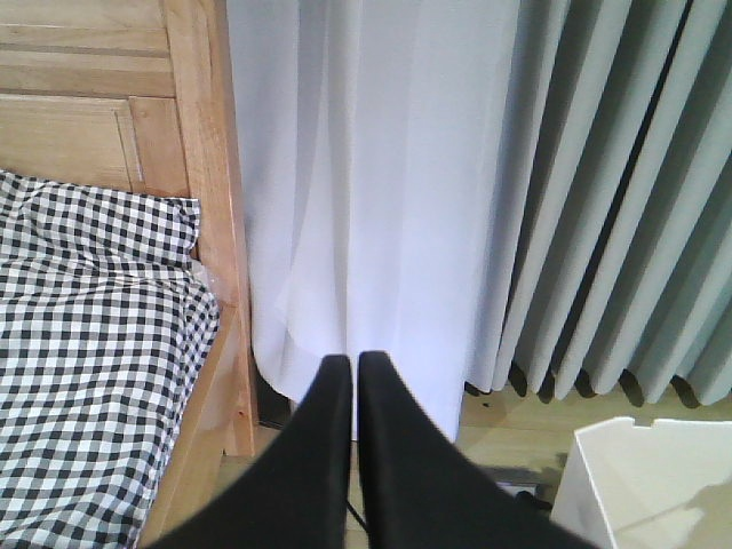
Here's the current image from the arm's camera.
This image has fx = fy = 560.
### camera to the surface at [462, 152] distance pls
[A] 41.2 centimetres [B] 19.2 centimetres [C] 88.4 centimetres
C

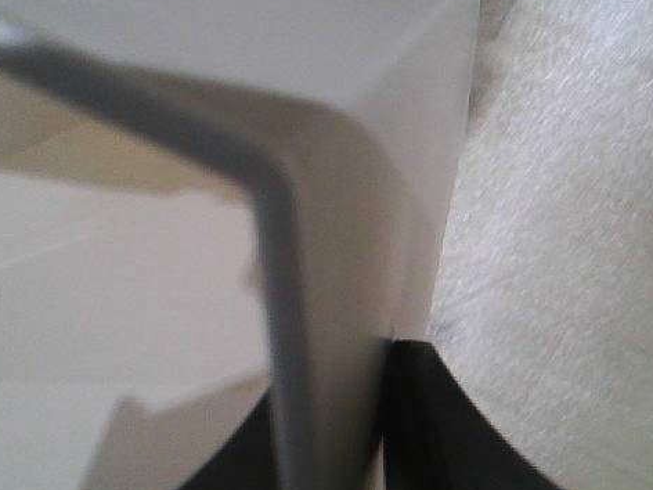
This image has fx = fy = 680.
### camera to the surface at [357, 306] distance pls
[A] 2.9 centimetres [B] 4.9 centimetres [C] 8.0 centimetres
C

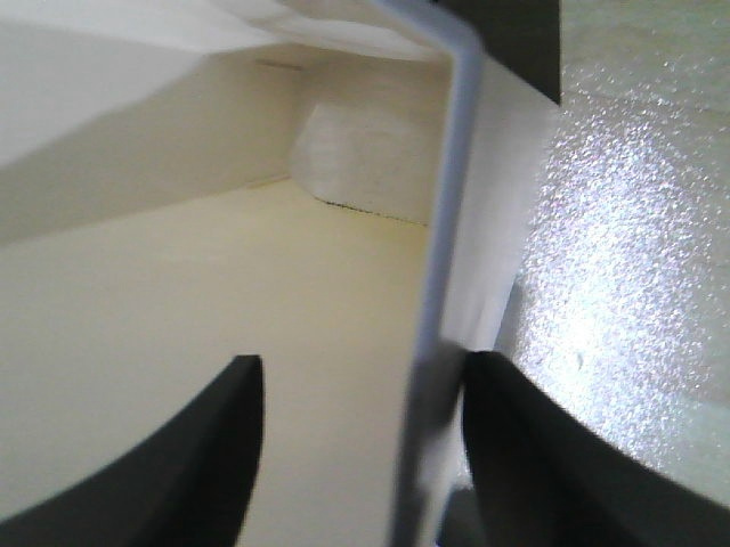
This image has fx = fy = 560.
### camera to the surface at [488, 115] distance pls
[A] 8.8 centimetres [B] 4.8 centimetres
A

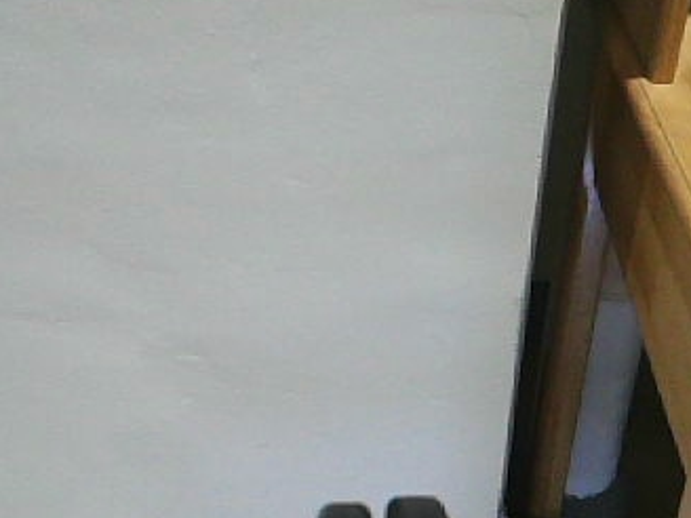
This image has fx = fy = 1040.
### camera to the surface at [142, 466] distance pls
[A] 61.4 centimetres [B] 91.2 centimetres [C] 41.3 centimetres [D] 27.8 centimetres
B

